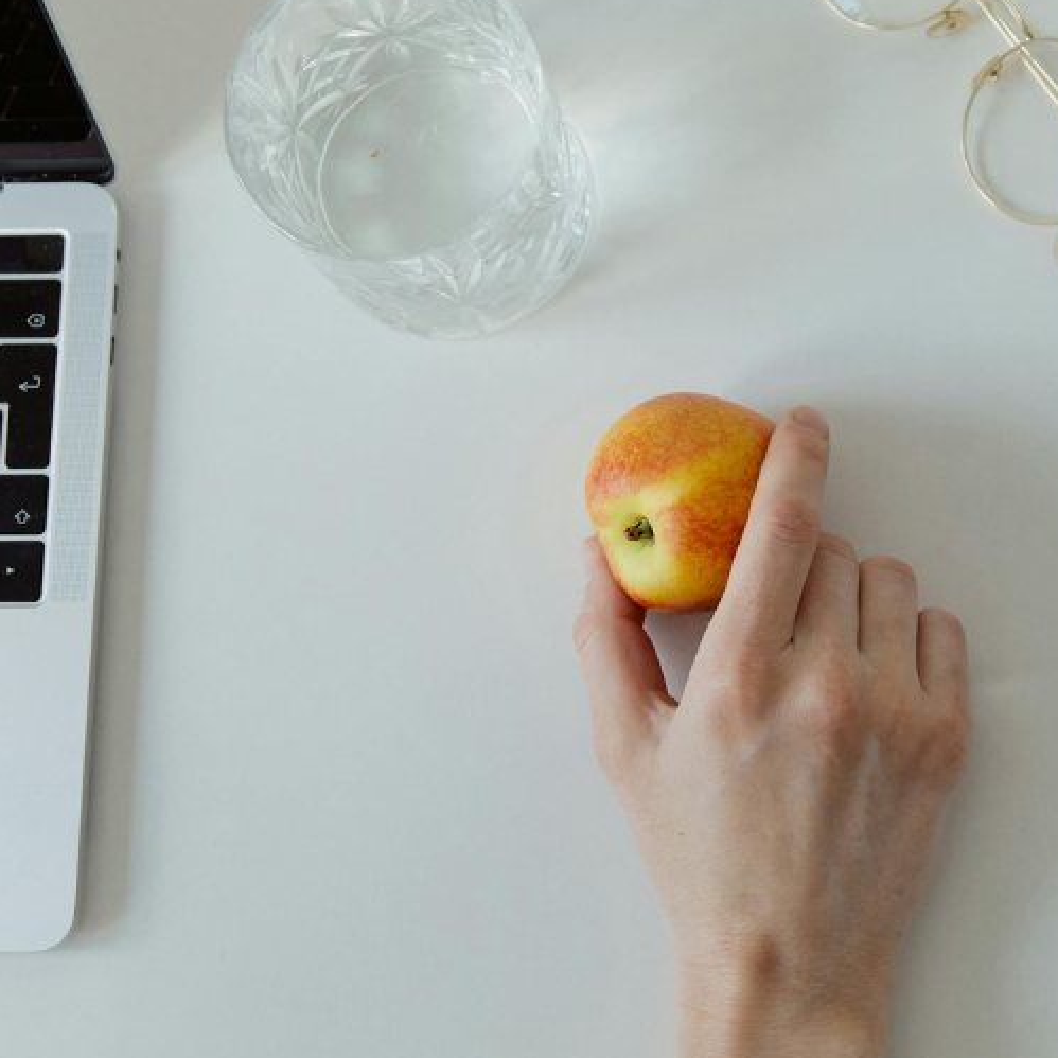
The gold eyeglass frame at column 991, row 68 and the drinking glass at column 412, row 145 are 7 inches apart.
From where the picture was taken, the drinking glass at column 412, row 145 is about 20 inches away.
